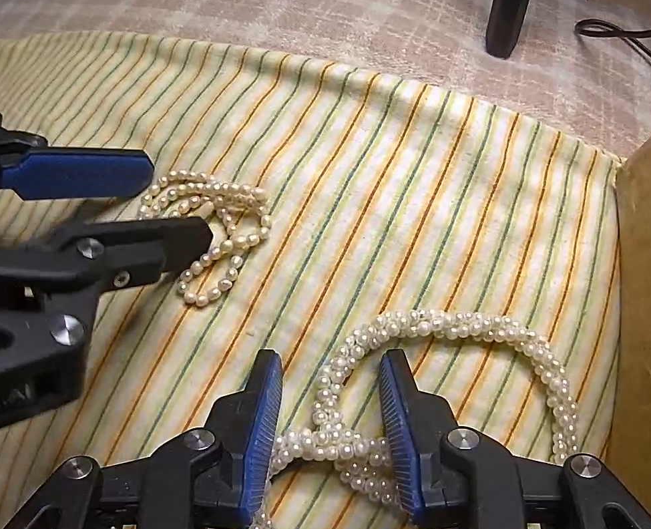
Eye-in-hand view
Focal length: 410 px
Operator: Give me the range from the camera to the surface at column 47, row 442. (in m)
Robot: 0.114
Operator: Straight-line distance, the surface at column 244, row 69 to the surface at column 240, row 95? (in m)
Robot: 0.014
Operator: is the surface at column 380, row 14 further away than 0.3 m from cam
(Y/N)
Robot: N.
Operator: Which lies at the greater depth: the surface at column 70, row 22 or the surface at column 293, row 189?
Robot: surface at column 70, row 22
